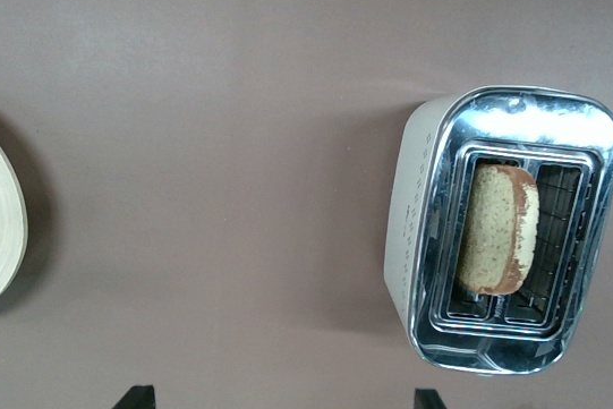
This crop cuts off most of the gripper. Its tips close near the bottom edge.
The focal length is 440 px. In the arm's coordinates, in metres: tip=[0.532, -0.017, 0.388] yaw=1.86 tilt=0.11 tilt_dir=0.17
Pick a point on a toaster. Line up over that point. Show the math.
Toaster: at (431, 220)
Spot straight below the gripper: (309, 217)
Error right in the picture ≈ 0.104 m
Error up in the picture ≈ 0.027 m
Picture right, in the arm's axes = (cos(yaw), sin(yaw)) = (cos(1.86), sin(1.86)) = (-0.285, 0.958)
Picture up, in the arm's axes = (-sin(yaw), cos(yaw)) = (-0.958, -0.285)
Move = error right × picture right + error up × picture up = 0.104 × (-0.285, 0.958) + 0.027 × (-0.958, -0.285) = (-0.056, 0.092) m
Target = tip + move = (0.532, -0.017) + (-0.056, 0.092) = (0.476, 0.075) m
Distance to move = √((-0.056)² + 0.092²) = 0.108 m
Lined up to begin with (within 0.02 m)? 0.108 ≥ 0.02, so no
